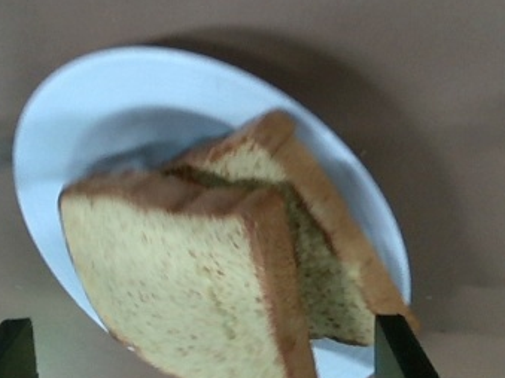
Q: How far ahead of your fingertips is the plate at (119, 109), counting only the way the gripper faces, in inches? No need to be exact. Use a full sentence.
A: Only counting the approach direction, the plate at (119, 109) is forward of the fingertip plane by 4 inches.
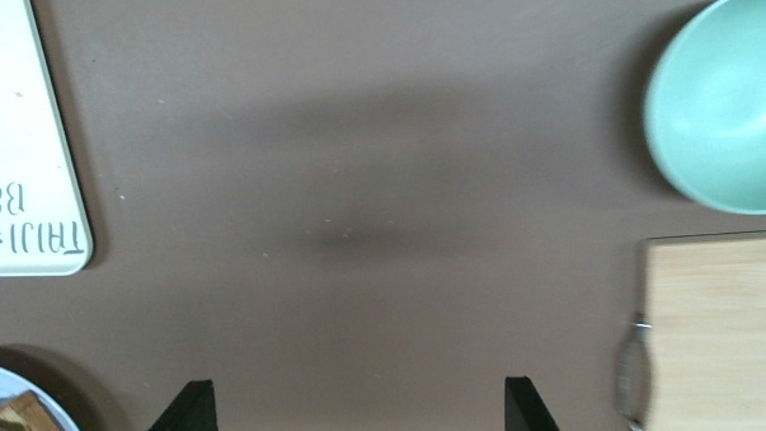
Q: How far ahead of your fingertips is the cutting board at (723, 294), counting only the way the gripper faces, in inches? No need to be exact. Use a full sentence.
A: Only counting the approach direction, the cutting board at (723, 294) is forward of the fingertip plane by 7 inches.
